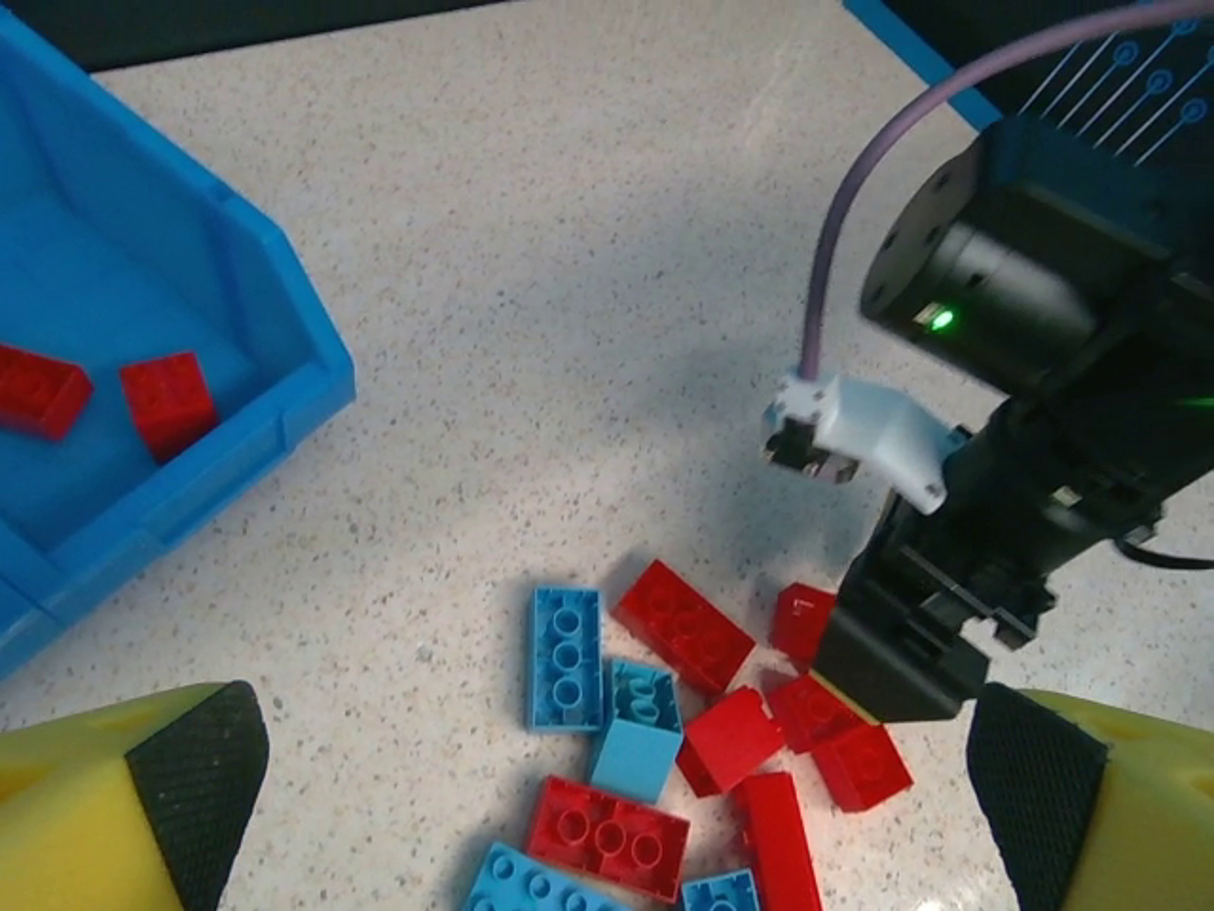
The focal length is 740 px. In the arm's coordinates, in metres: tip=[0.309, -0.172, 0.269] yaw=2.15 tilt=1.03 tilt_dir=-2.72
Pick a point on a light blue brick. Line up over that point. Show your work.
Light blue brick: pixel (516, 885)
Where the gripper would land: (461, 839)
Offset right in the image ≈ 0.022 m
Offset up in the image ≈ -0.017 m
Image right, in the arm's axes = (cos(yaw), sin(yaw)) = (cos(2.15), sin(2.15)) = (-0.547, 0.837)
Image up, in the arm's axes = (-sin(yaw), cos(yaw)) = (-0.837, -0.547)
Move = offset right * image right + offset up * image up = 0.022 * (-0.547, 0.837) + (-0.017) * (-0.837, -0.547) = (0.002, 0.028) m
Goal = tip + move = (0.309, -0.172) + (0.002, 0.028) = (0.311, -0.144) m
Distance to move = sqrt(0.002^2 + 0.028^2) = 0.028 m
Lined up to begin with (within 0.02 m)? 0.028 >= 0.02, so no
